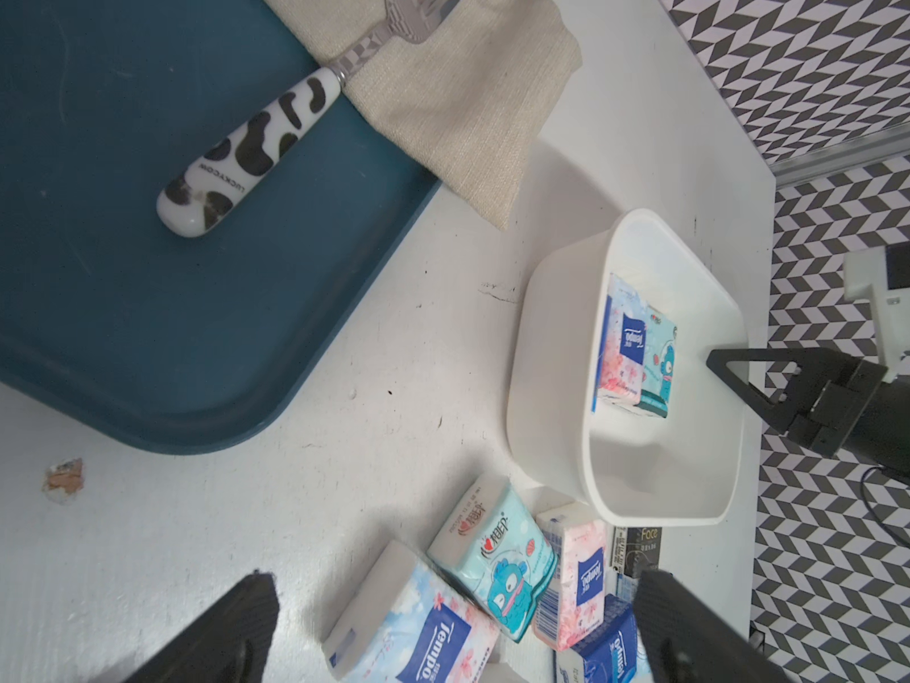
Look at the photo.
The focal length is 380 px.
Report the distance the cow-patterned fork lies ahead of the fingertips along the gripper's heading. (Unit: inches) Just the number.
2.8
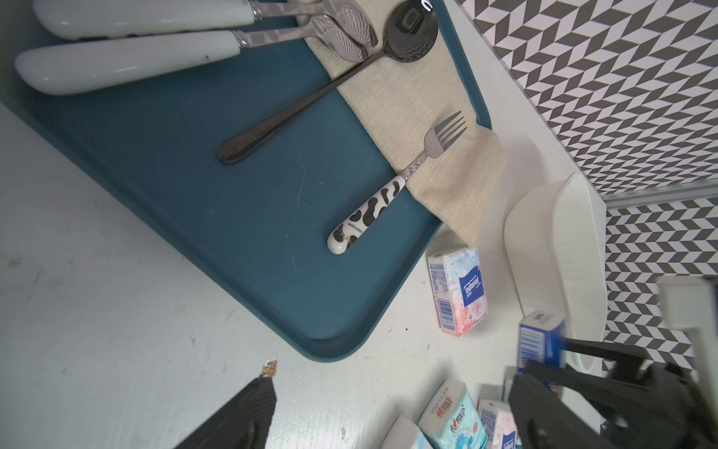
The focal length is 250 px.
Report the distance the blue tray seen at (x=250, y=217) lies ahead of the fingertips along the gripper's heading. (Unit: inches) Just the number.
3.2
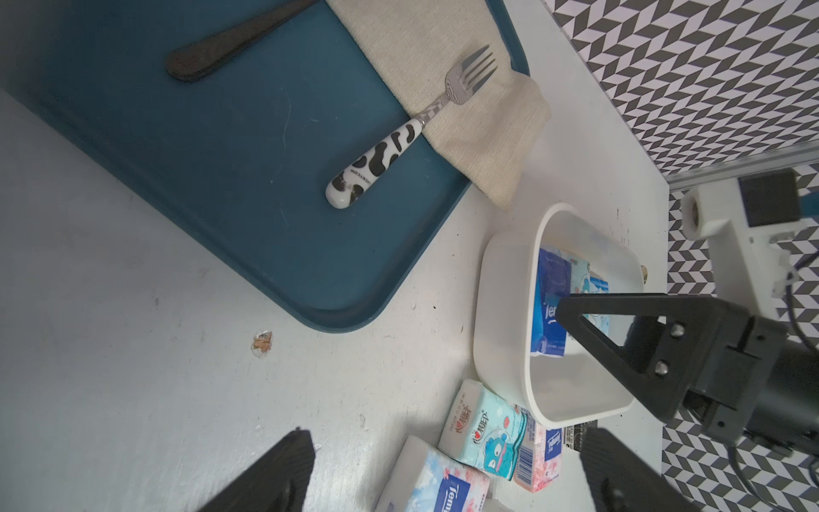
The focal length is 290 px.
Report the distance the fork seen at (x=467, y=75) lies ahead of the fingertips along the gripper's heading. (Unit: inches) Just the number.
8.4
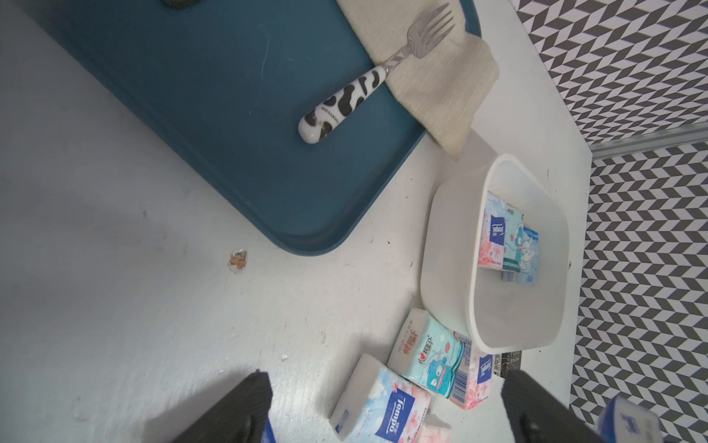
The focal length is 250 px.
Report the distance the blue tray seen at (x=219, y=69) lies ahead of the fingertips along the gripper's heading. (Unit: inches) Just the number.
3.8
